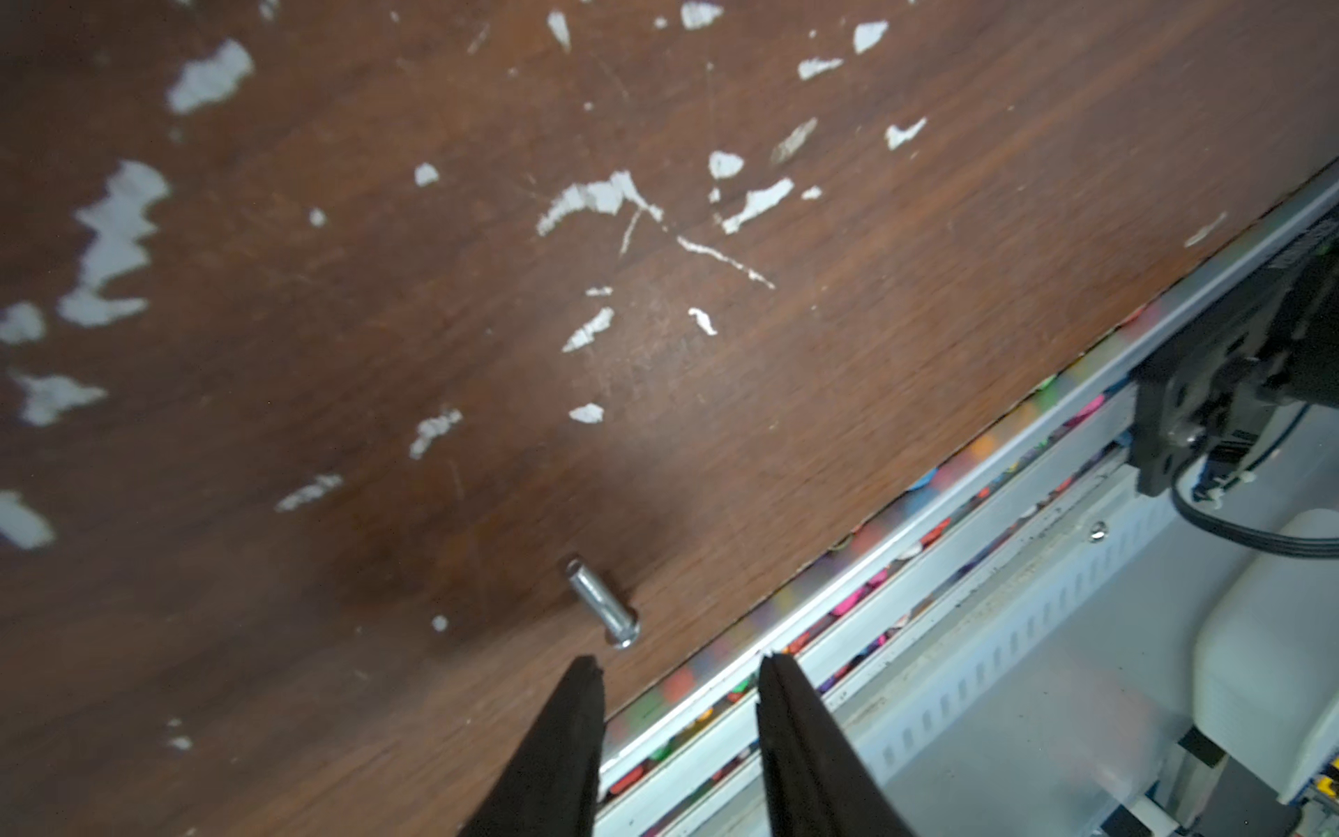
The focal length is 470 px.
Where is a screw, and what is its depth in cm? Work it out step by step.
Pixel: (621, 620)
Endpoints: (574, 557), (632, 643)
Size in the image = √((632 - 574)² + (643 - 557)²) = 104 px
Real size ≈ 2.5 cm
Distance from the camera = focal length · real size / size in the image = 470 · 2.5 / 104 = 11.3 cm
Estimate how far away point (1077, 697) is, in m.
0.278
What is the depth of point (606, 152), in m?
0.080
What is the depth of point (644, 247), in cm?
8.9
